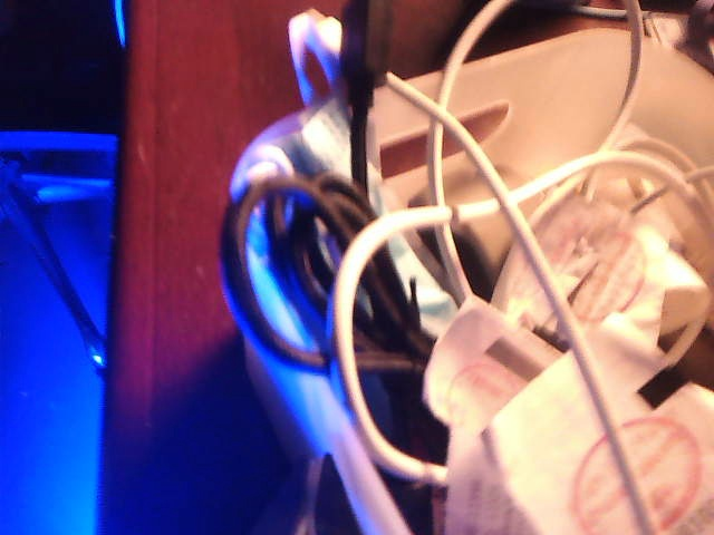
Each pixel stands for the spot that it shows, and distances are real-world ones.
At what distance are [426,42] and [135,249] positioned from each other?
0.187 metres

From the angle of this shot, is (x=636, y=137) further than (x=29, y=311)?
No

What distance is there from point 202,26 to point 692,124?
0.858 ft

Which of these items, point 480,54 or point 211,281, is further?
point 480,54

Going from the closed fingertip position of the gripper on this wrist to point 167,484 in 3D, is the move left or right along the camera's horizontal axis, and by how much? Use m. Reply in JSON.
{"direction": "left", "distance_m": 0.051}

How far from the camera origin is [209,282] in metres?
0.189

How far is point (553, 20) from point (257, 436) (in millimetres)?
291

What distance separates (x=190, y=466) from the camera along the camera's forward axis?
160mm

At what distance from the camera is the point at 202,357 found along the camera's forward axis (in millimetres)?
176

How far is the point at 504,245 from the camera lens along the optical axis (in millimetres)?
210

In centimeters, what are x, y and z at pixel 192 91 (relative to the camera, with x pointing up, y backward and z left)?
(7.9, -23.1, 7.8)

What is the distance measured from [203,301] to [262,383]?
1.52 inches

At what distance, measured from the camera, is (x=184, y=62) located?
0.239 m

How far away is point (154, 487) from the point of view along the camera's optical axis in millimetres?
156

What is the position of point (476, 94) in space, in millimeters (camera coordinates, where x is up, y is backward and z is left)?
(87, -256, -57)

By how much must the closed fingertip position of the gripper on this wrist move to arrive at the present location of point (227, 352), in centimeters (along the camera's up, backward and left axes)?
(0.7, -8.3, 3.9)

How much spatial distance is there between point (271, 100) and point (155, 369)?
13.2 cm

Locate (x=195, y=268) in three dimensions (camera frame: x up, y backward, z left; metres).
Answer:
(-0.001, -0.190, 0.063)

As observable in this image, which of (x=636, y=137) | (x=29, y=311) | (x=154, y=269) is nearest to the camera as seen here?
(x=154, y=269)

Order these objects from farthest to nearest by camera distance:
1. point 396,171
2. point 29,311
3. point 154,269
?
point 29,311 → point 396,171 → point 154,269

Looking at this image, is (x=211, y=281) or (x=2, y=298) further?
(x=2, y=298)

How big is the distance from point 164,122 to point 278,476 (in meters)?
0.153

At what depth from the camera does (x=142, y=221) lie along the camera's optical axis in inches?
7.73

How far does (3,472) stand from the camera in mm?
695

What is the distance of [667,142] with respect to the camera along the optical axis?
10.59 inches

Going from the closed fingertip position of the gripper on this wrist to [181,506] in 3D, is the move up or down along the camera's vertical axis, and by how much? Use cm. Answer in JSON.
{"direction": "down", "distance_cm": 3.6}

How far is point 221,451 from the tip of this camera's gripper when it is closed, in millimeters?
80
